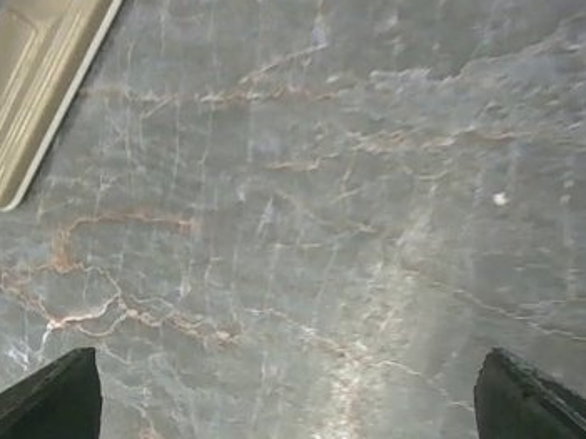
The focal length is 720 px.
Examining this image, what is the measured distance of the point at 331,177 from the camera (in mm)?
250

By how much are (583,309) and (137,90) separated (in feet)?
0.61

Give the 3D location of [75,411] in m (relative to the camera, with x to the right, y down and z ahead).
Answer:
(-0.039, 0.035, 0.128)

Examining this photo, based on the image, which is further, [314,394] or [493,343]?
[314,394]

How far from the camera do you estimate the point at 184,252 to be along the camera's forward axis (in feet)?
0.90

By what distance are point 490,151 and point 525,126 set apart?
0.041ft

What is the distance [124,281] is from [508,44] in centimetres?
16.5

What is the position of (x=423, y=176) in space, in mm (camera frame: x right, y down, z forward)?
(42, -14, 235)

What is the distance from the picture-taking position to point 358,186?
0.24 metres

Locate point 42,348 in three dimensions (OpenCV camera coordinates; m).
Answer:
(-0.106, 0.054, 0.301)

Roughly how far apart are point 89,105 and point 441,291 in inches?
6.61

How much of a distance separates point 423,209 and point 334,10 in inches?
3.07

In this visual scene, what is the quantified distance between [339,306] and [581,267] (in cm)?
7.8

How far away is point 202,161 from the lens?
0.904ft

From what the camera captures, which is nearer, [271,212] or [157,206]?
[271,212]

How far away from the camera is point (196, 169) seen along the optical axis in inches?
10.87

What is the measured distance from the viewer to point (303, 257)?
0.823 feet

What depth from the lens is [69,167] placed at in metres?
0.31

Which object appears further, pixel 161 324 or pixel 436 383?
pixel 161 324

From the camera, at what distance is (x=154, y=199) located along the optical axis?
0.28 meters

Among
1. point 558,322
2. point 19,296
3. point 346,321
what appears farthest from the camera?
point 19,296

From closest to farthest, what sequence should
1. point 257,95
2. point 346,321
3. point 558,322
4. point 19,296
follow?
point 558,322
point 346,321
point 257,95
point 19,296

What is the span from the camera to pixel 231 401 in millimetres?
257
